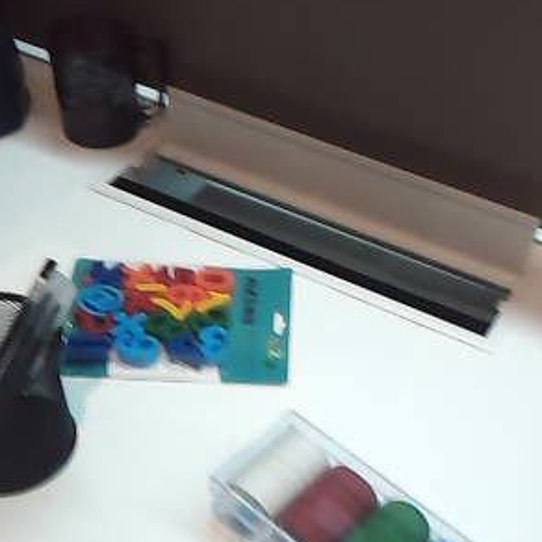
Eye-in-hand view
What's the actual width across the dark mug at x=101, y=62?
0.103 m

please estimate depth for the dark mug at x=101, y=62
0.755 m

